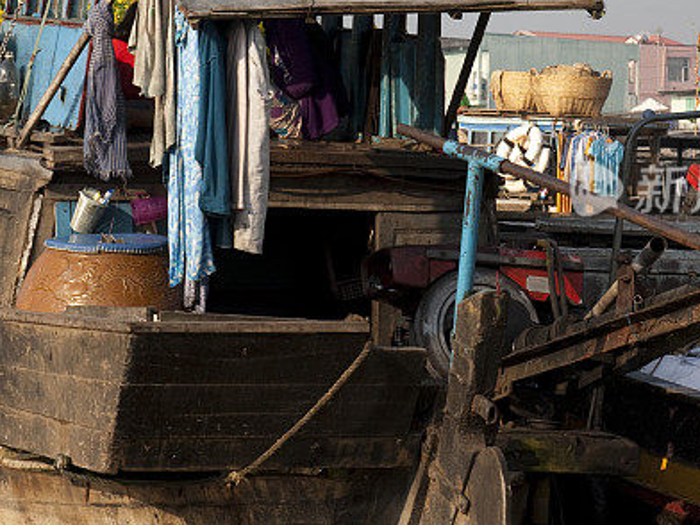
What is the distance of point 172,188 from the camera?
5596 mm

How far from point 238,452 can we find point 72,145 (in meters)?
1.74

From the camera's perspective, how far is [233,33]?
5.67 metres

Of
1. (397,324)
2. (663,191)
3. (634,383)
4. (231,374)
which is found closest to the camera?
(231,374)

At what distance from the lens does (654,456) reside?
7.27 metres

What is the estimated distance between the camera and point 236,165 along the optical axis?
18.7ft

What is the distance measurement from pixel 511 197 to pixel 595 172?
1.30 metres

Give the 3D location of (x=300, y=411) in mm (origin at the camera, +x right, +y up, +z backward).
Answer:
(-185, -555, -5046)

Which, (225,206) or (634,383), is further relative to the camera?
(634,383)

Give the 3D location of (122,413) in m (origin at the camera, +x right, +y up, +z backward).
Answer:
(-0.80, -0.53, -4.69)

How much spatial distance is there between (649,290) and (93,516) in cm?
300

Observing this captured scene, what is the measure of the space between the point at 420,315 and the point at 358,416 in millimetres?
1287

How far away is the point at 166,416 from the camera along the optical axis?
481 cm

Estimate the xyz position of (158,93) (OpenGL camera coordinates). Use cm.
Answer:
(-82, 72, -565)

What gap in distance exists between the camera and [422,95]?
6911 millimetres

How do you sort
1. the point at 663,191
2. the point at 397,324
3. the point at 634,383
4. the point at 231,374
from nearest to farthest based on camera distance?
the point at 231,374 < the point at 397,324 < the point at 634,383 < the point at 663,191

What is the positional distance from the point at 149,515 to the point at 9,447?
67 centimetres

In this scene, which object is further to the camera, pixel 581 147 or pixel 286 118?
pixel 581 147

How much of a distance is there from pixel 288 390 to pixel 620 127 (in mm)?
15181

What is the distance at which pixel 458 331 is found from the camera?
5365 mm

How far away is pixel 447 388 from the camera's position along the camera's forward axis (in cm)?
545

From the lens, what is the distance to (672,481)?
23.5ft

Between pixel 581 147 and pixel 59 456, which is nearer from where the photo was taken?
pixel 59 456
